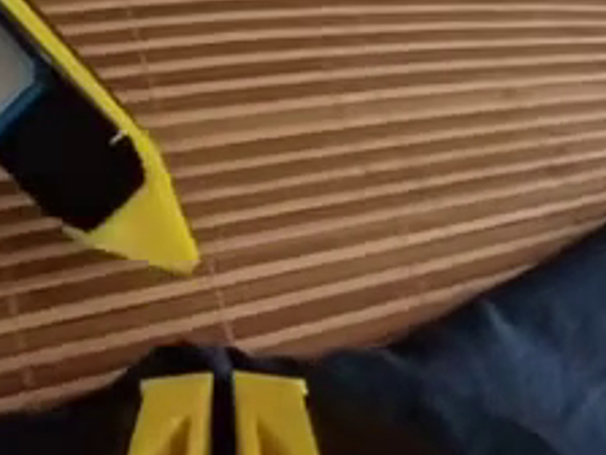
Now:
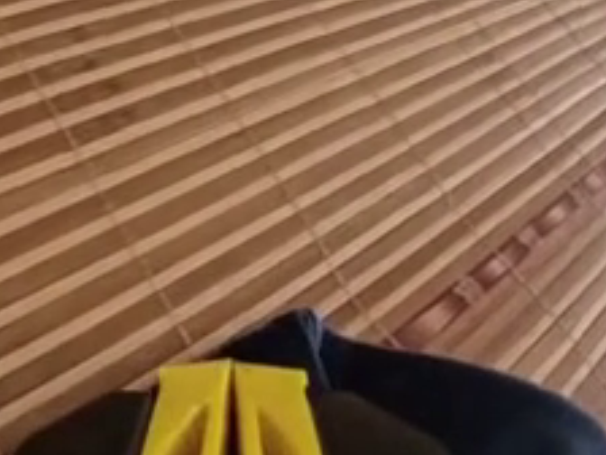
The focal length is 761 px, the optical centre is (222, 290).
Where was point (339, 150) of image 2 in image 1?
out of view
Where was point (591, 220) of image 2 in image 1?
out of view
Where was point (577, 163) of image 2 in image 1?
out of view
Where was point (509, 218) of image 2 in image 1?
out of view
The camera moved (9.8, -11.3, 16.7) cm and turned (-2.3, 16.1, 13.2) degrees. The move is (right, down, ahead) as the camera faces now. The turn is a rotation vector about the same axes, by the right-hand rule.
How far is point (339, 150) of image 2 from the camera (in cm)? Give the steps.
Match in image 1: out of view, so can't triangulate
Depth by eye ≈ 26.6 cm
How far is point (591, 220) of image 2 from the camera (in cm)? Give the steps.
Match in image 1: out of view, so can't triangulate
Depth by eye ≈ 30.7 cm
